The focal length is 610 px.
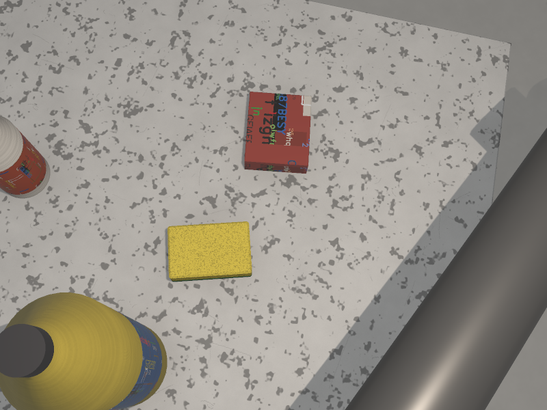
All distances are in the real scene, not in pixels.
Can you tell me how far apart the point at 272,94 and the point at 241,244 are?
0.181m

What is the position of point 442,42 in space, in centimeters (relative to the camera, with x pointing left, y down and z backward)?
(-21.4, -20.6, -76.7)

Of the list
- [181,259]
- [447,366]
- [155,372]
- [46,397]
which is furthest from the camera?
[181,259]

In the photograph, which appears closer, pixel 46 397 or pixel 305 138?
pixel 46 397

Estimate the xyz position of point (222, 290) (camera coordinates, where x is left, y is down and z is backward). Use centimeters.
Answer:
(5.6, 9.5, -67.0)

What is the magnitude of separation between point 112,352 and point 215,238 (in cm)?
25.9

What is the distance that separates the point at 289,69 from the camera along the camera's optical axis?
749 mm

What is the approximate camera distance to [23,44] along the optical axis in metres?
0.744

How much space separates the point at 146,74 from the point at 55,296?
38.5cm

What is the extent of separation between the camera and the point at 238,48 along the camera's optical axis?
0.754 metres

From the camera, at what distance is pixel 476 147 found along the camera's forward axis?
72.9 cm

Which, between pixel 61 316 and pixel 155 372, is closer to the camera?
pixel 61 316

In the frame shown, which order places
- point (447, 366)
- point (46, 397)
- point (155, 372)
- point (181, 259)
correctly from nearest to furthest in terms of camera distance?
point (447, 366) → point (46, 397) → point (155, 372) → point (181, 259)

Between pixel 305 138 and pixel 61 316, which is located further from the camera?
pixel 305 138

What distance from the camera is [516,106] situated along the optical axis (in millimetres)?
1574

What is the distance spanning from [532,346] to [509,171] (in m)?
0.429

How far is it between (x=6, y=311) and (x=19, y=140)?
189 mm

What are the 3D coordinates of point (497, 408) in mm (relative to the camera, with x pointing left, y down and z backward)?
(-503, 457, -1363)

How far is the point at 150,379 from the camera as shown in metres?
0.558

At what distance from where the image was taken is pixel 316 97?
2.427ft

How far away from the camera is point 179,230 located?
2.167ft

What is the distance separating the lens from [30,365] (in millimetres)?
344

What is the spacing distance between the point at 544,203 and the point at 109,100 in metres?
0.581
